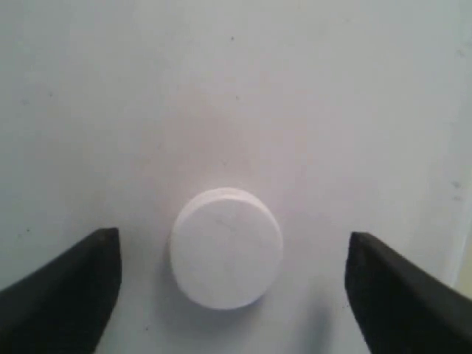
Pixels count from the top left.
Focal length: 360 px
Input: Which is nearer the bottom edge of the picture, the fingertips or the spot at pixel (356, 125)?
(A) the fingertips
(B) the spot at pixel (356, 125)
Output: A
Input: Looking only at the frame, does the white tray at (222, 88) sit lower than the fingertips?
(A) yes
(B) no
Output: B
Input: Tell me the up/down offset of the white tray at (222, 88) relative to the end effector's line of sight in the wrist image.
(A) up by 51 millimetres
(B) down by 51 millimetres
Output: A
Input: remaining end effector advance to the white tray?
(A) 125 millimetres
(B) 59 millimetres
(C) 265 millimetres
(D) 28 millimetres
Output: D
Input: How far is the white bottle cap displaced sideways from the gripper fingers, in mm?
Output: Left by 4 millimetres.
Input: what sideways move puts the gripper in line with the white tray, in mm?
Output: Left by 6 millimetres.
